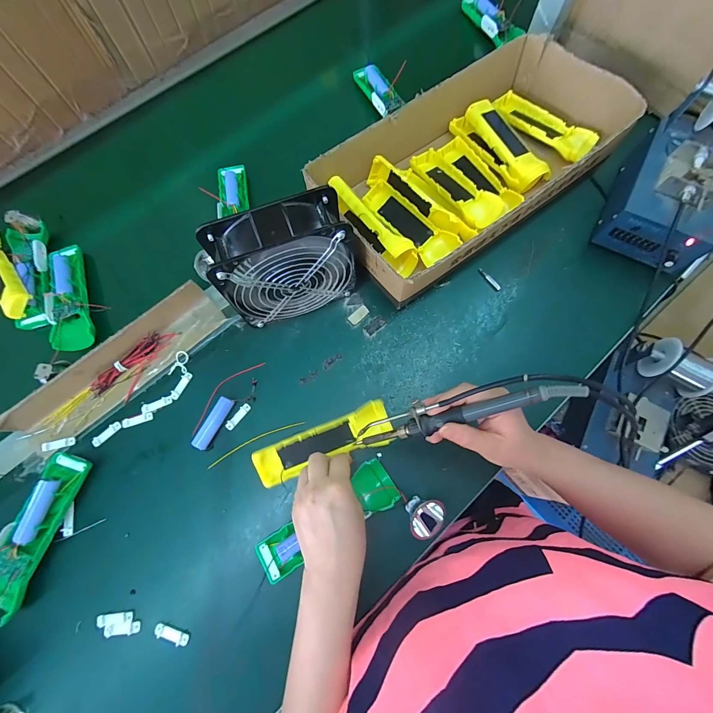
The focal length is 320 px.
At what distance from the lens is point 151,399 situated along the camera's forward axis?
414 mm

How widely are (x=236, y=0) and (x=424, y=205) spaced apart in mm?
609

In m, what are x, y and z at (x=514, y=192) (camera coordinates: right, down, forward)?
(0.218, -0.227, 0.444)

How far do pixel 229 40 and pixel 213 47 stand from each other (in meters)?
0.038

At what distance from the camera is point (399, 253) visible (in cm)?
40.0

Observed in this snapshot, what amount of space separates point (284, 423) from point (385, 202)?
0.346 m

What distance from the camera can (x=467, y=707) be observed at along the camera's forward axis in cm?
18.3

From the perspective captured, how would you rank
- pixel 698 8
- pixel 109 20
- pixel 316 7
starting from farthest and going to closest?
1. pixel 316 7
2. pixel 109 20
3. pixel 698 8

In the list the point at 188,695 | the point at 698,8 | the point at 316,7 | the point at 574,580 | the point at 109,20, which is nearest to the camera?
the point at 574,580

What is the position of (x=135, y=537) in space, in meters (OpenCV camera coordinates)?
(-0.258, 0.211, 0.375)

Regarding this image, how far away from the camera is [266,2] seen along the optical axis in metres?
0.658

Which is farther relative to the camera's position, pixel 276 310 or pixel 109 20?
pixel 109 20

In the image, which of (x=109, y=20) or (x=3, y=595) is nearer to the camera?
(x=3, y=595)

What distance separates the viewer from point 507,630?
0.682 feet

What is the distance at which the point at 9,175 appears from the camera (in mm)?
547

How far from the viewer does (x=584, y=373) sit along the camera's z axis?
1.364 ft

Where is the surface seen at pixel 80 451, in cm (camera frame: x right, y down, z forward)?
(-33.6, 11.5, 39.0)

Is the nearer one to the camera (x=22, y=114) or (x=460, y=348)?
(x=460, y=348)

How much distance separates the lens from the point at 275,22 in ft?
2.278

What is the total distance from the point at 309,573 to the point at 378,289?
33.9cm

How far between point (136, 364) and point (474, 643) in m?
0.459

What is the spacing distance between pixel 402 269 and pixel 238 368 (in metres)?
0.257

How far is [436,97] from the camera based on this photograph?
46.7cm
